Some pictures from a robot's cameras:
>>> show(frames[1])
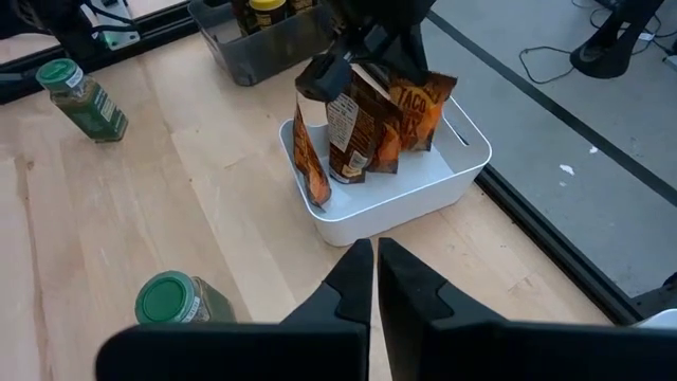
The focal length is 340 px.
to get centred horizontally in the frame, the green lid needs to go right.
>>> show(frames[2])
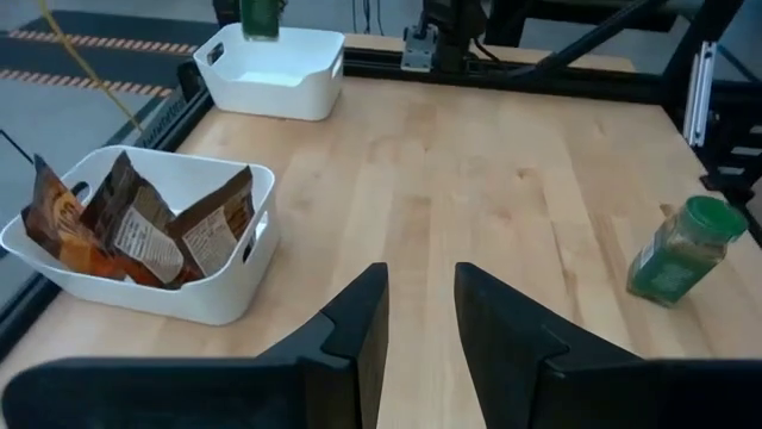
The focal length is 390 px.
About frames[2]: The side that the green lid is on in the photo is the right.
